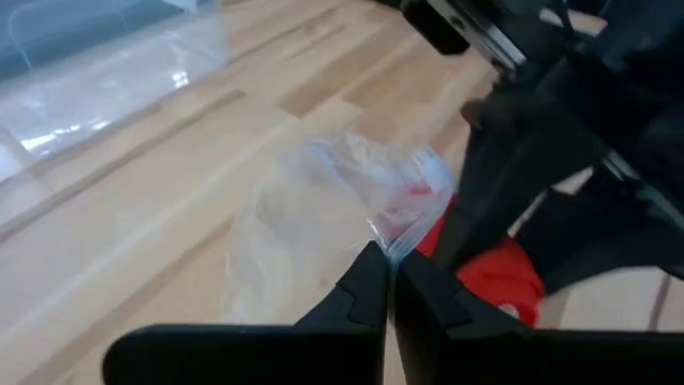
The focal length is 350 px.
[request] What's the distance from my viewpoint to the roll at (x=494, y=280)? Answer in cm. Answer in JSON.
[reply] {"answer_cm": 13.9}
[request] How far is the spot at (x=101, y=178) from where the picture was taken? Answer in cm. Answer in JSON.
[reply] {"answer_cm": 28.5}
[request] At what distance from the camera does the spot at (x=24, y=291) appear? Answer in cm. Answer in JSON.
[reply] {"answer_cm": 22.2}
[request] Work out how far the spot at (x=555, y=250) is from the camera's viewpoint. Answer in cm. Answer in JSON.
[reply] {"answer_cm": 14.3}
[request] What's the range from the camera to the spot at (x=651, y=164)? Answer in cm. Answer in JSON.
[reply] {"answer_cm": 12.3}
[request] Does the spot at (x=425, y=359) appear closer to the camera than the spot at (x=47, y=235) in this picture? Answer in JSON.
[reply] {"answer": true}
